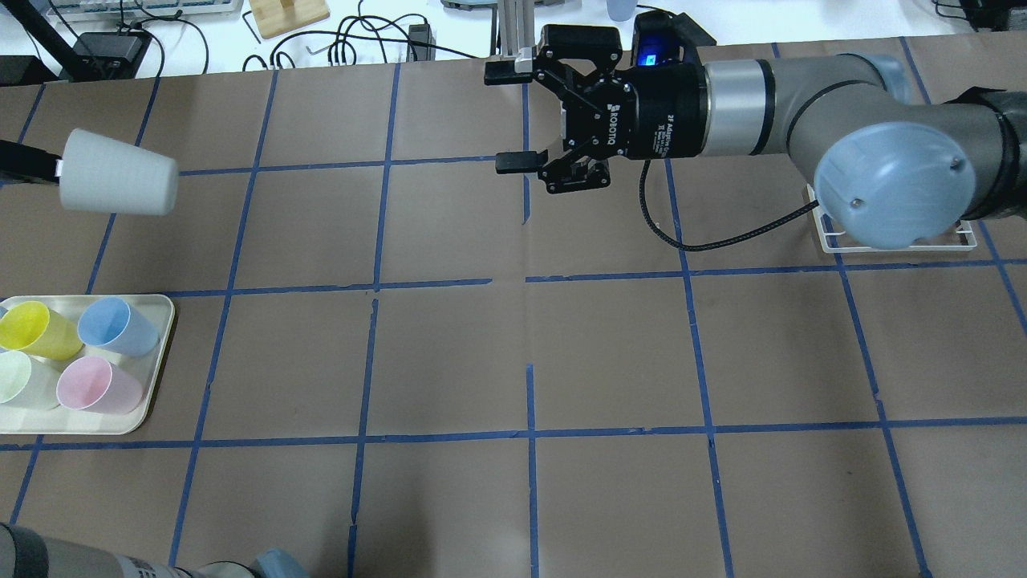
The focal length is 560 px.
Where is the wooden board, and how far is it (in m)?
(273, 18), 1.264 m
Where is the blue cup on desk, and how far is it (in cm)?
(616, 9), 116.8 cm
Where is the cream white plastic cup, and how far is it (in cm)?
(30, 380), 78.0 cm
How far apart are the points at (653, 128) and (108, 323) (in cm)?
84.5
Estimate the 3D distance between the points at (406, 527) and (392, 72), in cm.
81.7
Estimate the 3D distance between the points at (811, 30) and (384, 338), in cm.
106.5
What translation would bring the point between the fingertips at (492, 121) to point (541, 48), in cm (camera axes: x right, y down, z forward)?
3.9, -3.4, -6.7
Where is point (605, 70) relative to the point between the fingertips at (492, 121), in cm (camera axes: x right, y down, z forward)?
8.9, -2.6, -4.6
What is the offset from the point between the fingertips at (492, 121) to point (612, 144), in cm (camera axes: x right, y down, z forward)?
10.3, 1.9, 0.5
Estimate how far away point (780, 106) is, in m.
0.43
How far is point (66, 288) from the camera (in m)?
0.92
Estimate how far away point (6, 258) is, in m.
0.95
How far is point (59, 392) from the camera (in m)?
0.77
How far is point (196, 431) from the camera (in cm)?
81.4
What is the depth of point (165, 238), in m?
0.95
